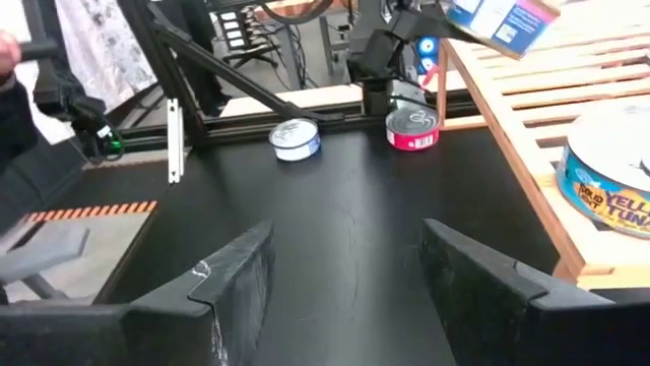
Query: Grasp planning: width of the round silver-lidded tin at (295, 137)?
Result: approximately 3.1 in
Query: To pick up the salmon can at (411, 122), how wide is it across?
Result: approximately 3.3 in
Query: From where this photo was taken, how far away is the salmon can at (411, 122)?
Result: approximately 21.8 in
